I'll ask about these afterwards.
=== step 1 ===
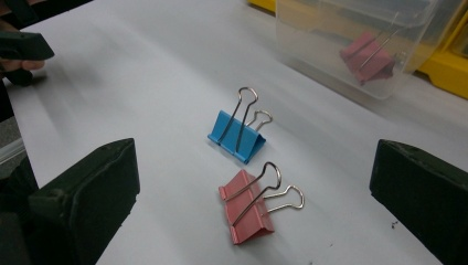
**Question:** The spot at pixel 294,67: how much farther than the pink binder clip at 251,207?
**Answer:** 10.4cm

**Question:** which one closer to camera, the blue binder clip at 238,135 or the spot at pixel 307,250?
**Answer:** the spot at pixel 307,250

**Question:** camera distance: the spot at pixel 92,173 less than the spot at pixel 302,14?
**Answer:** yes

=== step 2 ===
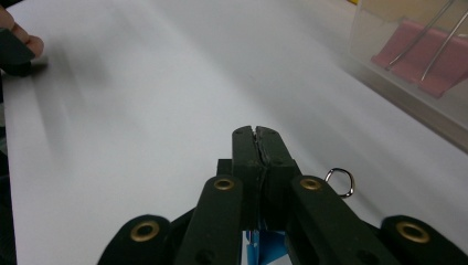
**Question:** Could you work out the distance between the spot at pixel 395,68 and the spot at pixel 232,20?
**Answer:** 15.9cm

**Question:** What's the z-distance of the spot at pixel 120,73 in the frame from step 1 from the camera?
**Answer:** 28.9cm

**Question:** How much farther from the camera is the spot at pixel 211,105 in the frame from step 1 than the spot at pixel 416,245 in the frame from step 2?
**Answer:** 18.4cm

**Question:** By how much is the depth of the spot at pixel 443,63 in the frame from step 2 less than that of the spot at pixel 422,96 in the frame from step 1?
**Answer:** 10.1cm

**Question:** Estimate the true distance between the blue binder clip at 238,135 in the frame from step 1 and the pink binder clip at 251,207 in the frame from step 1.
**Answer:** 5.9cm

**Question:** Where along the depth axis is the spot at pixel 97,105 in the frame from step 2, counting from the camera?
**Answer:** 20.7cm

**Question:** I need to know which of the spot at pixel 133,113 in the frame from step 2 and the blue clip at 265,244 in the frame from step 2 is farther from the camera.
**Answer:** the spot at pixel 133,113 in the frame from step 2

